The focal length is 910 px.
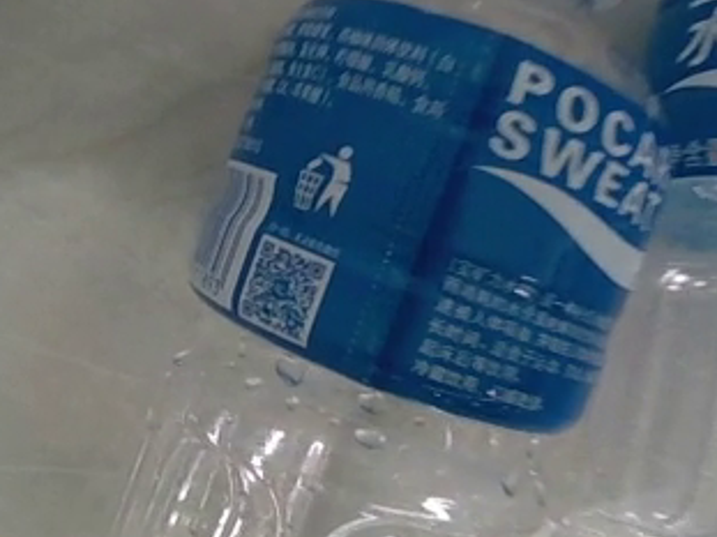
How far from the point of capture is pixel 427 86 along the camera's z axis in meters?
0.111

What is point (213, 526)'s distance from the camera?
0.174m

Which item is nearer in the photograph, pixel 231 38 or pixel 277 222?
pixel 277 222

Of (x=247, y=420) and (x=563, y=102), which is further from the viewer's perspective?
(x=247, y=420)

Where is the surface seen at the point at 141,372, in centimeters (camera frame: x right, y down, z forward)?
(-4.0, 1.9, 16.8)

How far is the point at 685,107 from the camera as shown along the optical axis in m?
0.144

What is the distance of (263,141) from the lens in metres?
0.122

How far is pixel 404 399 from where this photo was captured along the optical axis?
0.367ft

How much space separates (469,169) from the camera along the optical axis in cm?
10.9

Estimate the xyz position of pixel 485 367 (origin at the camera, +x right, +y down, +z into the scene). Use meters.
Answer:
(0.016, 0.012, 0.112)

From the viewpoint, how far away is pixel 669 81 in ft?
0.493

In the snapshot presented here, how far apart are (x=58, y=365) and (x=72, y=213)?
28mm

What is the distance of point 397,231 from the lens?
0.111m

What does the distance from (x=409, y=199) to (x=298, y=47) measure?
1.16 inches

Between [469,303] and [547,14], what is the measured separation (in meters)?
0.041

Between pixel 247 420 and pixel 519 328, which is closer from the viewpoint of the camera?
pixel 519 328

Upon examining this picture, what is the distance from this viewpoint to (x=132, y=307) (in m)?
0.166

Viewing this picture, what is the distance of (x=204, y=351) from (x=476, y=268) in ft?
0.246

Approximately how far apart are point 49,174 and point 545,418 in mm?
96

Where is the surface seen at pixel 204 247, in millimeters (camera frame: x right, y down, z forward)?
(-22, -3, 130)
